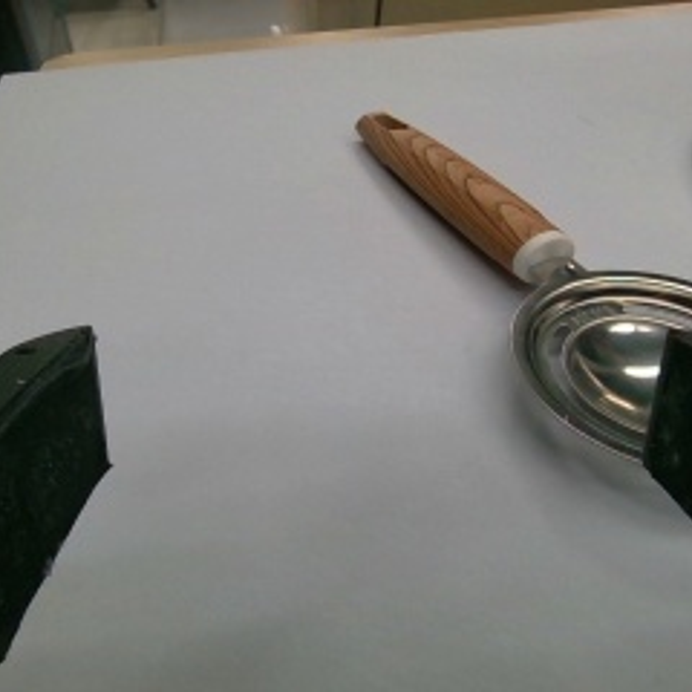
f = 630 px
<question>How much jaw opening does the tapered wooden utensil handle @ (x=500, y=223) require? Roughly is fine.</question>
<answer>19 mm</answer>
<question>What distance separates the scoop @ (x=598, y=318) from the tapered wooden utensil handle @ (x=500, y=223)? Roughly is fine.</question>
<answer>44 mm</answer>
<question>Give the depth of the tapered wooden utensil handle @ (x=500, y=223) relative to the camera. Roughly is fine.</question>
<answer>194 mm</answer>
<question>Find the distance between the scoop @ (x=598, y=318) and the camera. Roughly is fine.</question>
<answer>167 mm</answer>
